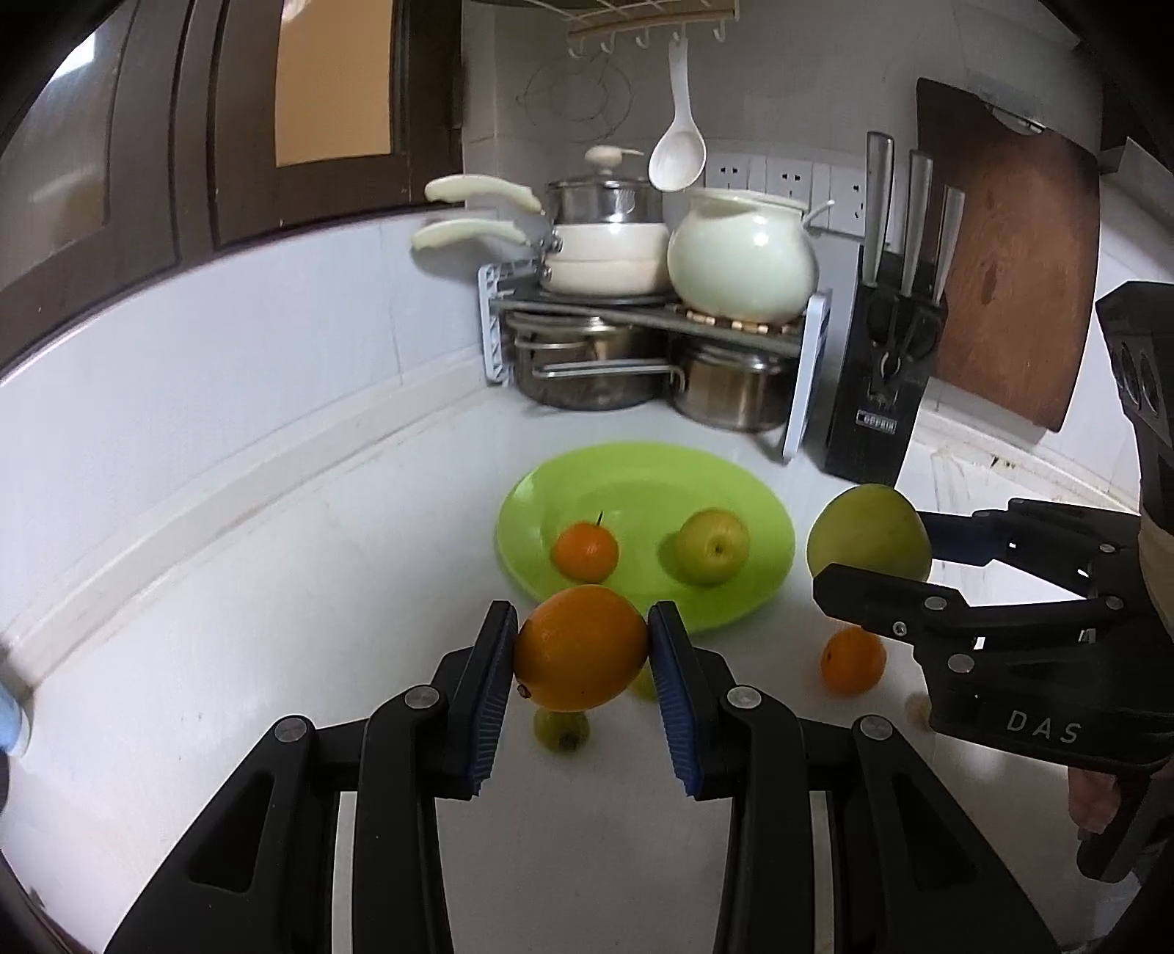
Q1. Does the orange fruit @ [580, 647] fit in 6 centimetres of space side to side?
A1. Yes.

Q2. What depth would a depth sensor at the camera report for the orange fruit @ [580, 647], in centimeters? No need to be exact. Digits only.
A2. 10

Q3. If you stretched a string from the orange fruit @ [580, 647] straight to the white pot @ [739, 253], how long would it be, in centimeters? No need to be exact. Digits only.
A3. 37

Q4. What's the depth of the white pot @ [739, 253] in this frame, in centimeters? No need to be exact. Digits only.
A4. 34

